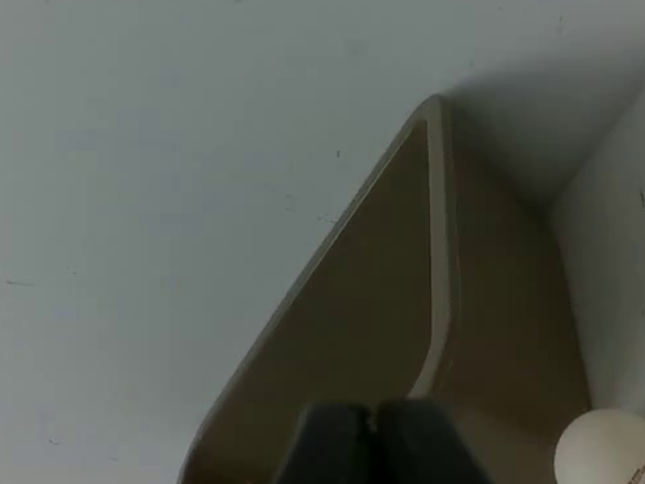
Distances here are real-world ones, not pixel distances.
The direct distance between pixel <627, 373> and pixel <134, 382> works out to 0.334 metres.
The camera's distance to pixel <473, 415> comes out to 0.451 metres.
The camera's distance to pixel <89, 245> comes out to 0.671 metres.
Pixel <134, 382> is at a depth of 0.724 metres.
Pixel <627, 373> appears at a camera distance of 0.494 metres.
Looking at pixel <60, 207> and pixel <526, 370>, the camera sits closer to pixel <526, 370>.
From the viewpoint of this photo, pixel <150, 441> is 0.751 metres away.
